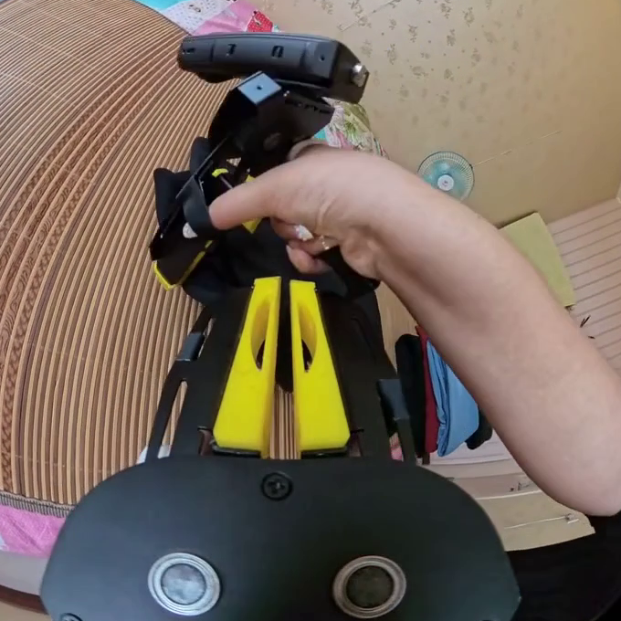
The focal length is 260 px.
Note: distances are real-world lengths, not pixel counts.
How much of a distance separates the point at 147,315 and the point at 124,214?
0.305 ft

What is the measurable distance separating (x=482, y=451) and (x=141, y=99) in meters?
2.597

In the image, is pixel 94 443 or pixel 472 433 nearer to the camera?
pixel 94 443

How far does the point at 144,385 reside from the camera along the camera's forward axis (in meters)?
0.174

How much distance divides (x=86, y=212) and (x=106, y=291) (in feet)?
0.230

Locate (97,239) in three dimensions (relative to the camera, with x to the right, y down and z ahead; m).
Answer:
(-0.170, -0.053, 0.156)

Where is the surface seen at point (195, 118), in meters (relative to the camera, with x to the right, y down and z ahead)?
(-0.148, -0.249, 0.253)

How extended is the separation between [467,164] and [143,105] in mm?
1322

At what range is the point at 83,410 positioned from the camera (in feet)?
0.437

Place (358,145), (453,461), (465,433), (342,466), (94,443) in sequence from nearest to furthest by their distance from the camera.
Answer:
(342,466) < (94,443) < (465,433) < (358,145) < (453,461)

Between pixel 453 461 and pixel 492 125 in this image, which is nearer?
pixel 492 125

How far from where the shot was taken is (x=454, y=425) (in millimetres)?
501

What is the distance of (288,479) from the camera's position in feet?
0.167

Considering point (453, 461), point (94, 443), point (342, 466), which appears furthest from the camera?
point (453, 461)

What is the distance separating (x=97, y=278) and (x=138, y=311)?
0.140 ft

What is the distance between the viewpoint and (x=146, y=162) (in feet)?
0.646

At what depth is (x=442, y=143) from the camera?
1115mm

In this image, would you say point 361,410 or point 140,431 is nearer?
point 361,410

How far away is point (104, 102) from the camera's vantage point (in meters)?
0.154

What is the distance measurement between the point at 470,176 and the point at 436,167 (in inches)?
7.02

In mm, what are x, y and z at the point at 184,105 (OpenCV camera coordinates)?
(-164, -266, 241)

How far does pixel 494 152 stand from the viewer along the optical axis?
1.116m

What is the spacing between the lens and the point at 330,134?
2.117 feet
